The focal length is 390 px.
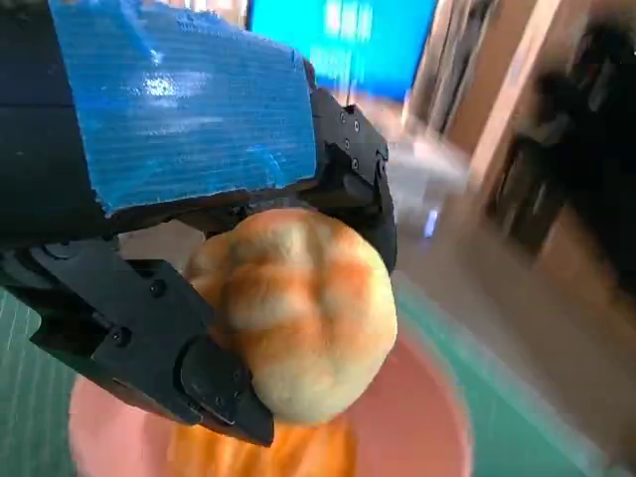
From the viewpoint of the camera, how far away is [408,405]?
23.1 cm

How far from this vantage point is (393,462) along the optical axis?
215 mm

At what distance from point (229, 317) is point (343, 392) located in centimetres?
3.6

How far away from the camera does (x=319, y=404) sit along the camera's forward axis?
100 mm

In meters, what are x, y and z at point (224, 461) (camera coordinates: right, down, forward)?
(-0.042, 0.101, 0.177)

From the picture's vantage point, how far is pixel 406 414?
0.750 feet

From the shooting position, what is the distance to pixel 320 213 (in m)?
0.117

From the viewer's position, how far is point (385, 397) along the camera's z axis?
24.1 centimetres

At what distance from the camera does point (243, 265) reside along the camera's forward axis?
0.363 feet

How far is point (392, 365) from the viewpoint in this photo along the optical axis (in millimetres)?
247

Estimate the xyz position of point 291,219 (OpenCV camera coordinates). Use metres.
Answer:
(-0.007, -0.006, 0.114)
